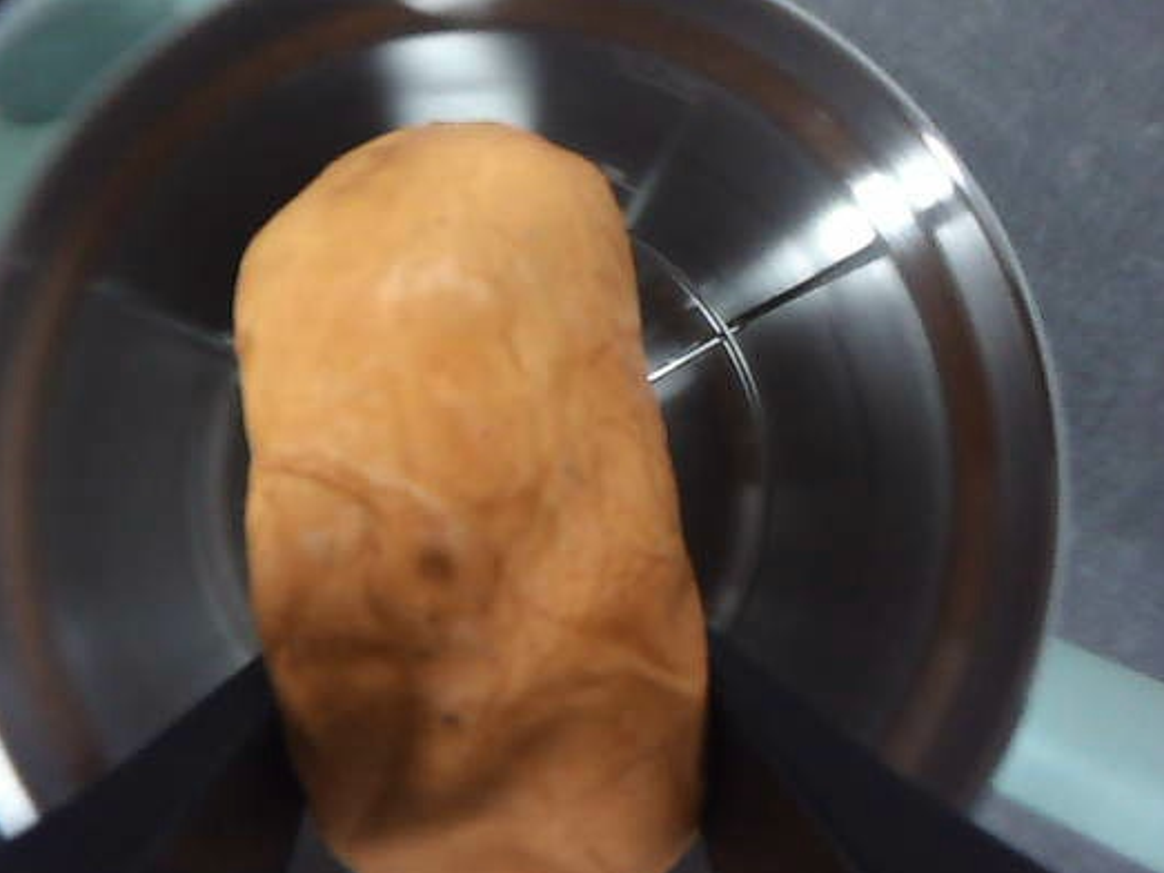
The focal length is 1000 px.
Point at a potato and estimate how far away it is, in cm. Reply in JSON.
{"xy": [464, 513], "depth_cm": 9.6}
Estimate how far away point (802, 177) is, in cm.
15.5
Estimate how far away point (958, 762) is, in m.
0.138
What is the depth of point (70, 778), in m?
0.133
